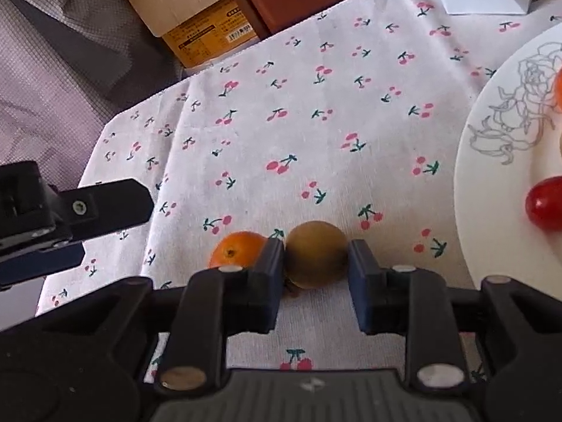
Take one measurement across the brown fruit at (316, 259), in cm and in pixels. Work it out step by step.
Physical size ~ 2.3 cm
Endpoints: (315, 220), (318, 288)
Size in pixels = sqrt((318 - 315)**2 + (288 - 220)**2) = 68 px
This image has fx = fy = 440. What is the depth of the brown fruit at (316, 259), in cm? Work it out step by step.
Distance = focal length * physical size / size in pixels = 440 * 2.3 / 68 = 14.9 cm
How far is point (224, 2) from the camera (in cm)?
47.2
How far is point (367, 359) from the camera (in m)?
0.142
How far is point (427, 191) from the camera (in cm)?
18.2
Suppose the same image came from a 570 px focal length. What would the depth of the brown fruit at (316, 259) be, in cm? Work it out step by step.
Distance = focal length * physical size / size in pixels = 570 * 2.3 / 68 = 19.3 cm
